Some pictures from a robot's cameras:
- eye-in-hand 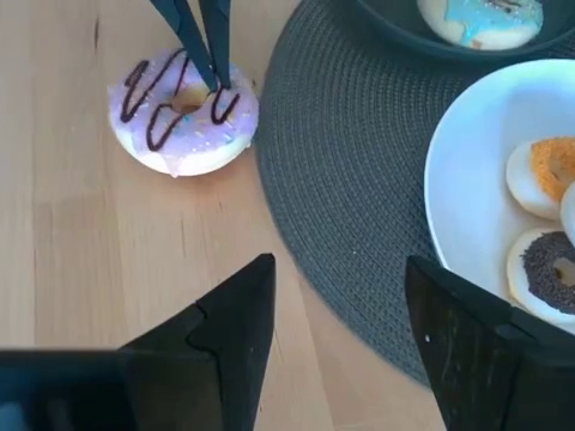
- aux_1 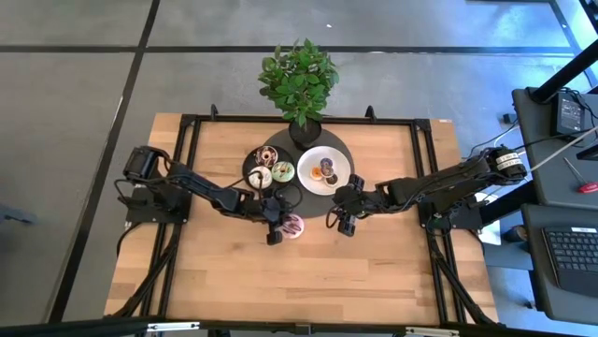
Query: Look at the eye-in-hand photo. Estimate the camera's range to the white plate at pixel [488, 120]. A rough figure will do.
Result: approximately 9 inches
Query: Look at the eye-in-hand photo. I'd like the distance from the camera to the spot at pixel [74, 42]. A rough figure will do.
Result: approximately 11 inches
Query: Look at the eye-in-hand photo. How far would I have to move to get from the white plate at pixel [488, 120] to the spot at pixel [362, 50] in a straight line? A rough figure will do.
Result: approximately 4 inches
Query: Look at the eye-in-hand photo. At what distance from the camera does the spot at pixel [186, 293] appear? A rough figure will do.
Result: approximately 8 inches
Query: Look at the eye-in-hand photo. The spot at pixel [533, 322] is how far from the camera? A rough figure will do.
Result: approximately 3 inches
